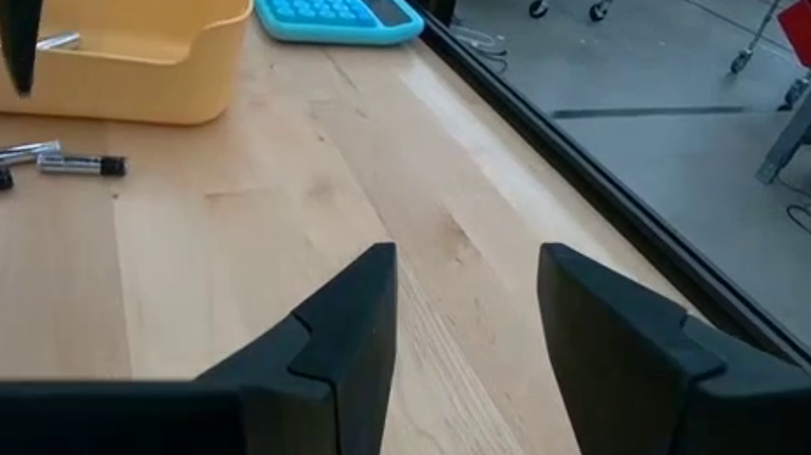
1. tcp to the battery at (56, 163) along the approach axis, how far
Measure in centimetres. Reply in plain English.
It's 19.3cm.
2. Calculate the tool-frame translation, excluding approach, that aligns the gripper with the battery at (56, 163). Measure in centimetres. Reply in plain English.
It's 20.9cm left and 5.3cm down in the gripper's frame.
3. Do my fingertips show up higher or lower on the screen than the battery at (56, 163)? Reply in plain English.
In the picture, the fingertips appear lower than the battery at (56, 163).
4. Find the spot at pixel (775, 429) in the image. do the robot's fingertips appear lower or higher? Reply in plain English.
The robot's fingertips are higher in the image.
